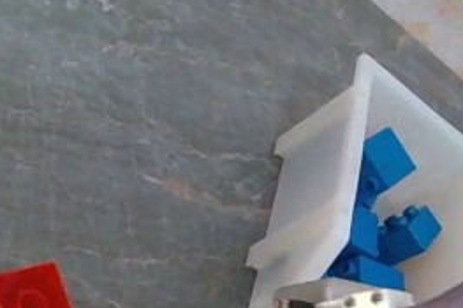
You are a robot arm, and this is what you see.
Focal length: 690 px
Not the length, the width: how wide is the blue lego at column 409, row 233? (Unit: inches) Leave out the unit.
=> 1.0
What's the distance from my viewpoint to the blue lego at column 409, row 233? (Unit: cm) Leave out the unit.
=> 42.4
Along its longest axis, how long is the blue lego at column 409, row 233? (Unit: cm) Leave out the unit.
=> 4.1
